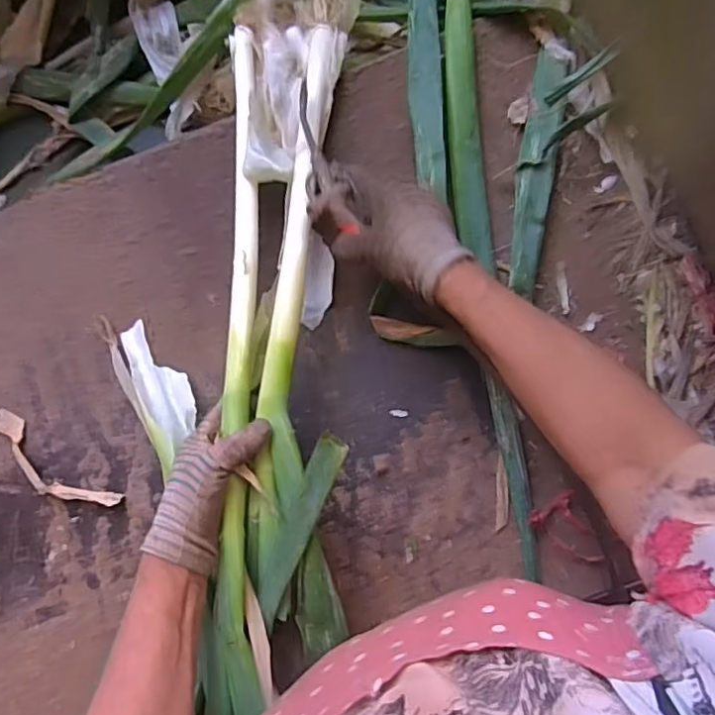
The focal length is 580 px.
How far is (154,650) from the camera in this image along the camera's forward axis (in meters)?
0.414

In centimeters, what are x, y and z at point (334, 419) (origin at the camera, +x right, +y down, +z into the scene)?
(-2.3, 6.2, 58.3)

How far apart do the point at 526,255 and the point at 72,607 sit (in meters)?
0.572

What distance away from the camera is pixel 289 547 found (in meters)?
0.478

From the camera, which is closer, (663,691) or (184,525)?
(663,691)

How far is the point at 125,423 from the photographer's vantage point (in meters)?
0.612

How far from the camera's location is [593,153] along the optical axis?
0.579 metres

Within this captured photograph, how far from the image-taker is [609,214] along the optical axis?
0.581 m

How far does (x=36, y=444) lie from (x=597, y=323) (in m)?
0.590

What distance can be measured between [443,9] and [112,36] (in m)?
0.496

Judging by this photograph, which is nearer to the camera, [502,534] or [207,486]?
[207,486]

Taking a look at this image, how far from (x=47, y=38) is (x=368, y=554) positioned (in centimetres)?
85.3

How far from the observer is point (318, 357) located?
1.949 ft

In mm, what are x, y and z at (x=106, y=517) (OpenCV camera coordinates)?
(-256, 164, 602)

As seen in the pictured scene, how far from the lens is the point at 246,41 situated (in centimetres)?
61.4

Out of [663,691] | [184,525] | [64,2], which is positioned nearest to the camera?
[663,691]

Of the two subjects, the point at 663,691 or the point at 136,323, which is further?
the point at 136,323

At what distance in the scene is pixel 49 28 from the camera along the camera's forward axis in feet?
2.838

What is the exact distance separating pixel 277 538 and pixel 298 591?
1.93 inches

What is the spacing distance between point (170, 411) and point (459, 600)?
348 millimetres

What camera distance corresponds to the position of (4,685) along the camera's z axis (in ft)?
1.916

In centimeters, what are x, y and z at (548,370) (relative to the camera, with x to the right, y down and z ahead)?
(13.8, 1.0, 41.8)

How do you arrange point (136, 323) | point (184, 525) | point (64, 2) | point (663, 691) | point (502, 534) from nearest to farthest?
1. point (663, 691)
2. point (184, 525)
3. point (502, 534)
4. point (136, 323)
5. point (64, 2)
